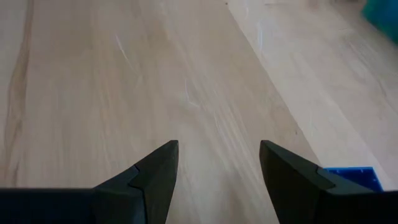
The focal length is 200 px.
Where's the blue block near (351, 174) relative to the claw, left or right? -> To bring the tool in line with the blue block near (351, 174), nudge it right.
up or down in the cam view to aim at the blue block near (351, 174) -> To line up on the blue block near (351, 174), the camera view shows the gripper should go down.
